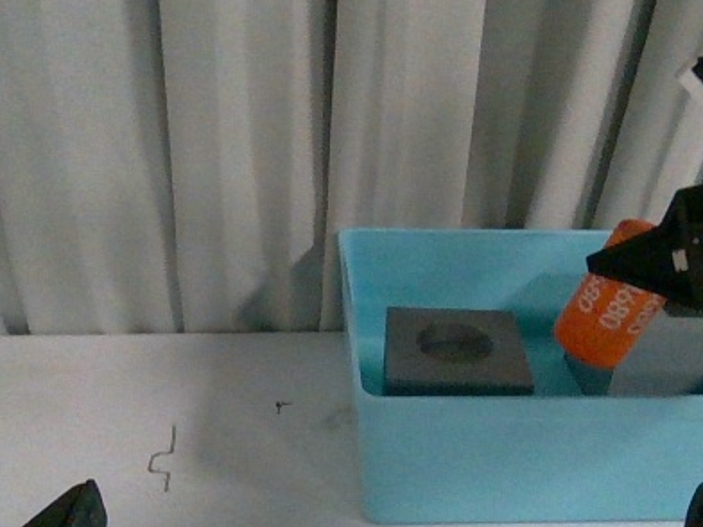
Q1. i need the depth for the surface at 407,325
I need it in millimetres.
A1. around 484 mm

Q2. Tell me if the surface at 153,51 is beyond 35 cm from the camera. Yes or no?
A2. yes

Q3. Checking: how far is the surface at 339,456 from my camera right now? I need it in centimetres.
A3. around 49.1 cm

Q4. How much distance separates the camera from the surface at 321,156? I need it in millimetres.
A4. around 564 mm

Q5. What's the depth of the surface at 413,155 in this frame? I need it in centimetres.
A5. around 56.1 cm

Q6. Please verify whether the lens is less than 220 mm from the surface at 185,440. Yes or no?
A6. no

